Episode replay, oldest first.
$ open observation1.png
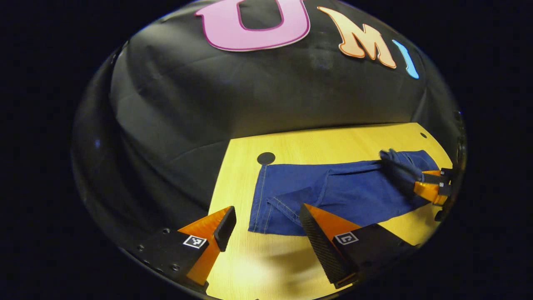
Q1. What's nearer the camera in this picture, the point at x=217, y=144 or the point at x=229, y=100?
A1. the point at x=229, y=100

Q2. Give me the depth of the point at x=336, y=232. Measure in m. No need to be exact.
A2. around 0.08 meters

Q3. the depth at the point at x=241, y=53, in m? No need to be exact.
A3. around 0.25 meters

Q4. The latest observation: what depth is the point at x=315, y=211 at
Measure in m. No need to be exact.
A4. around 0.12 meters

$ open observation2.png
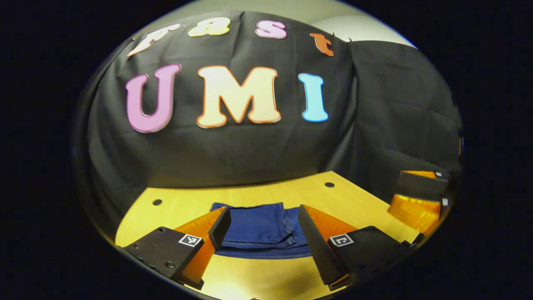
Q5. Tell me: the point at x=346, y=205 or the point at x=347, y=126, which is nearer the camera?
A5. the point at x=346, y=205

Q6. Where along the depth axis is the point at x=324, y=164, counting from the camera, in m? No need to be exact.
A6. around 0.73 meters

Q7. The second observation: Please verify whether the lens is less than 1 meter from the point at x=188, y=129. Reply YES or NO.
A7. YES

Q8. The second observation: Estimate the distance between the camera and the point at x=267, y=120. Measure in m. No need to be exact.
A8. around 0.53 meters

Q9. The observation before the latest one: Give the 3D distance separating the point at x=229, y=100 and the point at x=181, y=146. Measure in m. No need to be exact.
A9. around 0.28 meters

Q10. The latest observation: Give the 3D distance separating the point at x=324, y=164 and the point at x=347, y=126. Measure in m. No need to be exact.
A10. around 0.30 meters

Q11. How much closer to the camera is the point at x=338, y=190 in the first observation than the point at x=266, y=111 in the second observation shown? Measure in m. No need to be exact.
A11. 0.26 meters

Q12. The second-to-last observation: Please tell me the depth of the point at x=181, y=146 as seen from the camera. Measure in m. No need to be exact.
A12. around 0.45 meters

